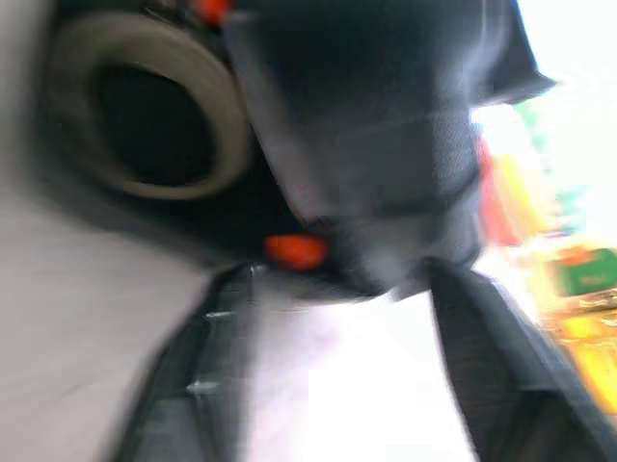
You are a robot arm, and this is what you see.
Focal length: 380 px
(1) depth of the surface at [303, 397]
Use centimetres. Reply in plain English.
Solution: About 13.7 cm.
(2) Say the depth of the surface at [116, 281]. Use centimetres. Reply in plain English.
Solution: 9.9 cm, roughly.
(3) Say which is more distant from the camera: the surface at [537, 342] or the surface at [434, 279]. Reply in plain English.
Solution: It's the surface at [434, 279].
(4) Range to the surface at [179, 360]? Use centimetres. Reply in plain English.
Solution: Depth: 6.2 cm.
(5) Depth to the surface at [233, 342], please. Use centimetres. Reply in plain English.
Solution: The depth is 7.2 cm.
(6) What is the distance between the camera and the surface at [521, 323]? Use centimetres. Reply in plain English.
Solution: Maybe 6.8 cm.
(7) Please give distance of the surface at [303, 397] from the surface at [537, 342]. Use centimetres. Reply in plain English.
Solution: approx 9.2 cm
